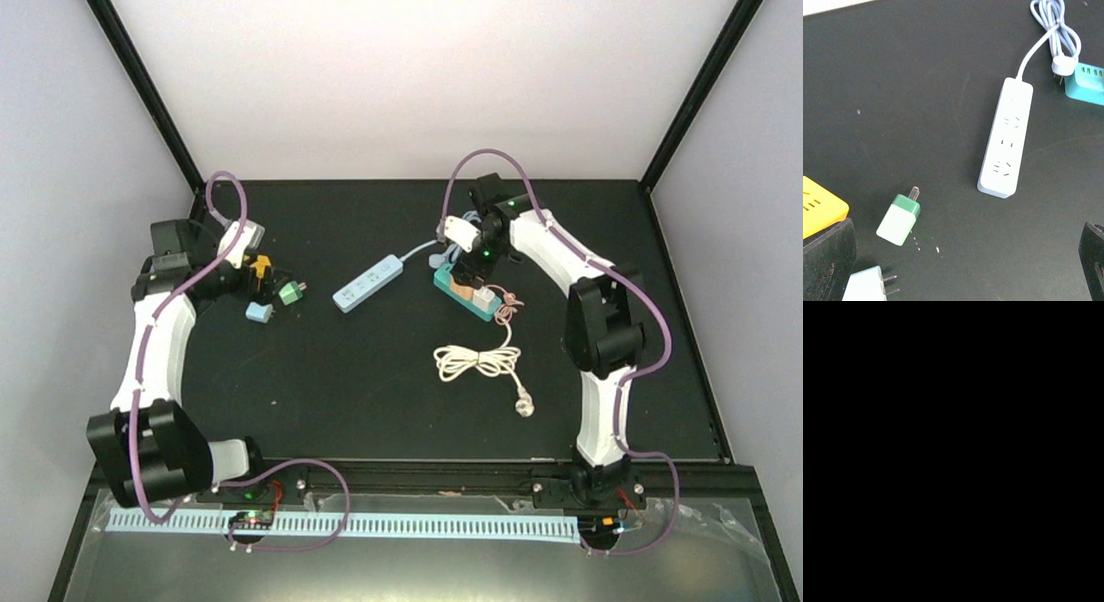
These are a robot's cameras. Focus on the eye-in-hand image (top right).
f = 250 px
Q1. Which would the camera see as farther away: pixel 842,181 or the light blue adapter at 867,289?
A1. pixel 842,181

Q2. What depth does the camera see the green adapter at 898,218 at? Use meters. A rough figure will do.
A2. 0.25 meters

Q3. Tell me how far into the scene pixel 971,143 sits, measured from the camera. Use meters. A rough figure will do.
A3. 0.34 meters

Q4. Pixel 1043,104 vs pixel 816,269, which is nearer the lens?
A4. pixel 816,269

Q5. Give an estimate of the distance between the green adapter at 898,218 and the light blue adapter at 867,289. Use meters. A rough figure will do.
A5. 0.07 meters

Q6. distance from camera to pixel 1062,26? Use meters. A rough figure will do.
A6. 0.43 meters

